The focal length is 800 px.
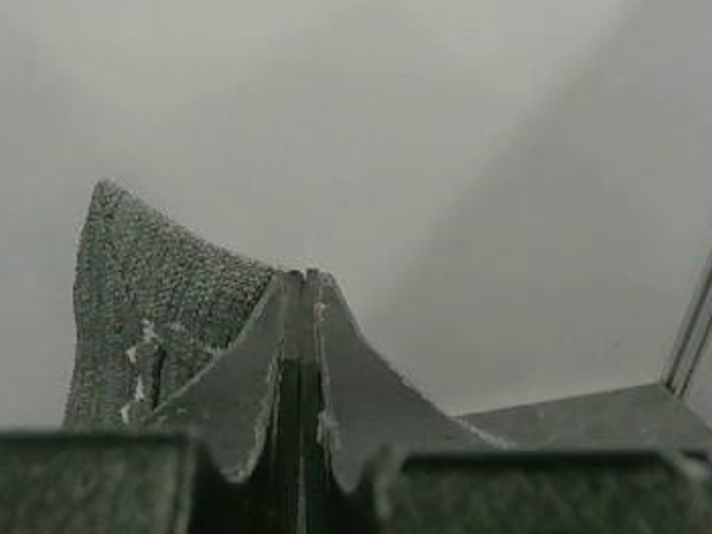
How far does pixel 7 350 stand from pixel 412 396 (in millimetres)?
722

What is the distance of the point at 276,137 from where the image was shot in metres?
0.729

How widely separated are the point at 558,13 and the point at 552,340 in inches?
16.67

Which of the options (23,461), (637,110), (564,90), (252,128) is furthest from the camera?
(637,110)

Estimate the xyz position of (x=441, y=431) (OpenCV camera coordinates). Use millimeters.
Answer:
(8, 16, 82)

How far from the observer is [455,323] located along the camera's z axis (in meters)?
0.943

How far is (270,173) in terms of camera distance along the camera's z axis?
0.745 meters

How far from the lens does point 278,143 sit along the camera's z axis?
0.733 m

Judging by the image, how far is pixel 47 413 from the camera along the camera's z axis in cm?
78.3

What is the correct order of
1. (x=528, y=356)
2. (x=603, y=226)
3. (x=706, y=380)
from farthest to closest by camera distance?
(x=706, y=380)
(x=528, y=356)
(x=603, y=226)

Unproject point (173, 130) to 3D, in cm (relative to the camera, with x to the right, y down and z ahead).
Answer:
(-16.1, -12.0, 68.6)

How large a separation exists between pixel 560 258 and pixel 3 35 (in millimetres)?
656

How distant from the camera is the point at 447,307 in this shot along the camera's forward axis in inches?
36.37

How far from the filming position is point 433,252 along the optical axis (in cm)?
87.4

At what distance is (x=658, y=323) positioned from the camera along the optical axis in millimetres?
1094

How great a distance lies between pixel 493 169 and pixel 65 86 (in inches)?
17.50

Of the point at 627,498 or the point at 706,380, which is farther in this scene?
the point at 706,380

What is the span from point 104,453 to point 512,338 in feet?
3.227

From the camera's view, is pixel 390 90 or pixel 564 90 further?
pixel 564 90

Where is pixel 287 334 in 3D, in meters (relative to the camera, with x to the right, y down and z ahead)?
(-0.010, 0.009, 0.113)

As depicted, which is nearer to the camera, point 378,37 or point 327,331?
point 327,331

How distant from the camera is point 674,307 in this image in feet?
3.575

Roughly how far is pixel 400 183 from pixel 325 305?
692 millimetres
